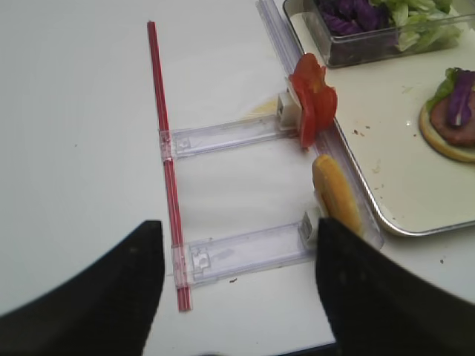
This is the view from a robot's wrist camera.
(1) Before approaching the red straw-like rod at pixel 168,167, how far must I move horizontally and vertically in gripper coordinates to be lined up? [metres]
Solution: left 0.073 metres, then down 0.078 metres
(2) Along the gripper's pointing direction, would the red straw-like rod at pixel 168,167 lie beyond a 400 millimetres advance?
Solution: no
